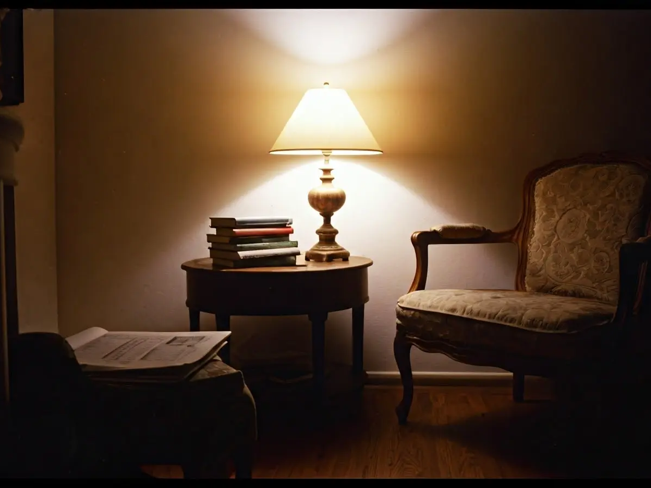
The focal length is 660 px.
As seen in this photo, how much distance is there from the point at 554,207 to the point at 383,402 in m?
0.90

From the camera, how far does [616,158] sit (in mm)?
2245

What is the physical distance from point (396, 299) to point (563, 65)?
1071mm

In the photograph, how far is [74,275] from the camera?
267cm

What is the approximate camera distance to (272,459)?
6.09 ft

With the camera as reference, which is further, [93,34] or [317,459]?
[93,34]

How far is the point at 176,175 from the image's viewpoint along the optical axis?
8.56 ft

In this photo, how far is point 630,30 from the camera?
244 cm

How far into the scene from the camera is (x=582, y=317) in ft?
5.55

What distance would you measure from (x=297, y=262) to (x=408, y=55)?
0.91 meters

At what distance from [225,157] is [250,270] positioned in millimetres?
726

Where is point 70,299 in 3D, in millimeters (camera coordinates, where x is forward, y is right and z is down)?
(2686, -1034, 224)

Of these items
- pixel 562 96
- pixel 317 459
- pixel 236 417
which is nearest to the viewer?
pixel 236 417

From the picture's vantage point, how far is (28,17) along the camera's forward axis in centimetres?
245

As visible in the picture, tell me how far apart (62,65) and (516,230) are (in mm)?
1845

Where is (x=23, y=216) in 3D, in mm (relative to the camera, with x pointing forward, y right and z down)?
(2498, -1137, -104)

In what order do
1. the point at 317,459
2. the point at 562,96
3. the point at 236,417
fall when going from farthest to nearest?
the point at 562,96
the point at 317,459
the point at 236,417

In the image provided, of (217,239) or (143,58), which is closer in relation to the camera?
(217,239)

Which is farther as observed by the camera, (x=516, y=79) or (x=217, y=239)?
(x=516, y=79)

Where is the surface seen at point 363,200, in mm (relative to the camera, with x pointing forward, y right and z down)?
(2569, 145, -167)

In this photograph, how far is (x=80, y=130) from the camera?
261 cm

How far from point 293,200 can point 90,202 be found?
0.81 m

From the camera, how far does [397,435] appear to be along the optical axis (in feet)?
6.66
